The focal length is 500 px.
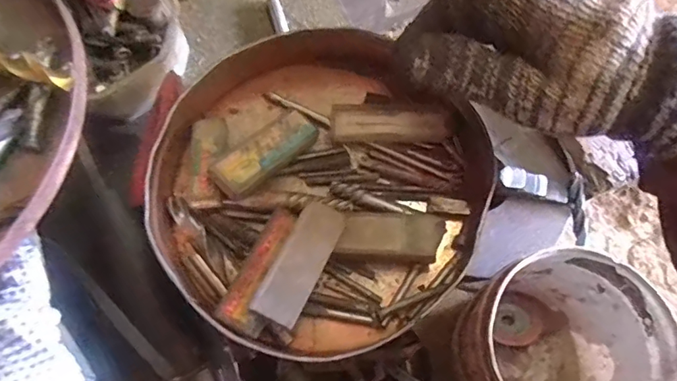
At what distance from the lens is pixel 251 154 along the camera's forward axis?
12.40 inches

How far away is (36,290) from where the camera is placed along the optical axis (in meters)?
0.245

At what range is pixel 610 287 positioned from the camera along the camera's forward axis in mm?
549

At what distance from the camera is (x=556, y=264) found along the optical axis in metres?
0.565

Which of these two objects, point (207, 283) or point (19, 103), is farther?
point (207, 283)

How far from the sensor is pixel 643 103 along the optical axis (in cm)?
23.1

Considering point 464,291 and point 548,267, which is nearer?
point 548,267

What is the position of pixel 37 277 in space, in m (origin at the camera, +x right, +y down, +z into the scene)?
(-0.150, 0.043, 0.246)

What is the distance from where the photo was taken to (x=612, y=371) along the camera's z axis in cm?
57.8

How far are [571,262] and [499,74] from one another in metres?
0.378

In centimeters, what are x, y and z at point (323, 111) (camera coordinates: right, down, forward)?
(-1.0, -5.6, 34.7)

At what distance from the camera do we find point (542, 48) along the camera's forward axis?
238 millimetres

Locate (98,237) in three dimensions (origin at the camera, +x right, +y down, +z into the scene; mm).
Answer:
(-164, 32, 339)

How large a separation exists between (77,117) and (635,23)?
26.0 centimetres

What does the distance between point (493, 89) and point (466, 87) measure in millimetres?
14

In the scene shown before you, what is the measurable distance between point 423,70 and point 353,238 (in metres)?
0.112

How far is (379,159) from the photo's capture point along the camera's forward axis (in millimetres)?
337

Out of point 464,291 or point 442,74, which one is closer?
point 442,74

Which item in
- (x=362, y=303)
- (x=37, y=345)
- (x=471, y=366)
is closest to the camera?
(x=37, y=345)

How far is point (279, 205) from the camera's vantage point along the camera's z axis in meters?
0.317

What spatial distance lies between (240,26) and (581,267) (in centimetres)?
43.8

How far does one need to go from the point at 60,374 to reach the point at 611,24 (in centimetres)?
29.7

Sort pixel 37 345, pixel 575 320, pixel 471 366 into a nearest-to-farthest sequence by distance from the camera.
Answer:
pixel 37 345 < pixel 471 366 < pixel 575 320
